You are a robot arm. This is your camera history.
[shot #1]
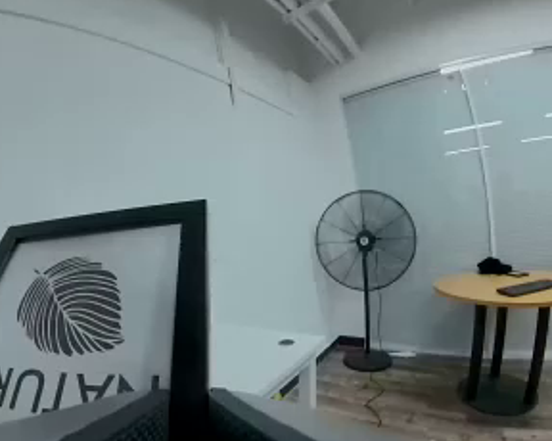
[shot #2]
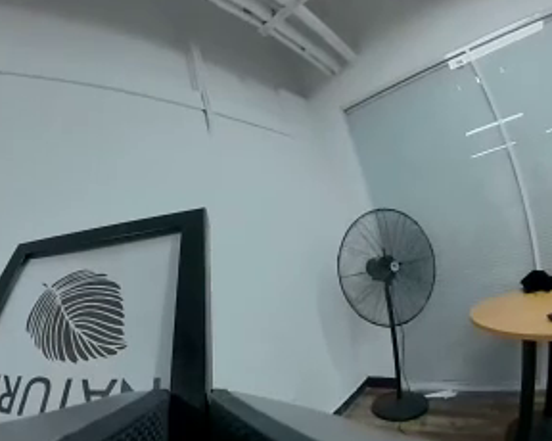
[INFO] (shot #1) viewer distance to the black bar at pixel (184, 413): 0.09 m.
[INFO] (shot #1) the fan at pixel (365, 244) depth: 2.47 m.
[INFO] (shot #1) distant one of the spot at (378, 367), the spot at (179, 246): The spot at (378, 367).
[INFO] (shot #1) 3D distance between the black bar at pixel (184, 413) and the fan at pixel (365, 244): 2.50 m.
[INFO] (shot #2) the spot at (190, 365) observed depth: 0.11 m.
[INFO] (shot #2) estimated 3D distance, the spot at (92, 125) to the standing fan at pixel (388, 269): 1.97 m.
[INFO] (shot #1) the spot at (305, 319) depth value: 2.31 m.
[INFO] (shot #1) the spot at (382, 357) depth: 2.50 m.
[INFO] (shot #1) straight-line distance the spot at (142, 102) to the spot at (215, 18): 1.05 m.
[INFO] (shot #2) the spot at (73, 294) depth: 0.12 m.
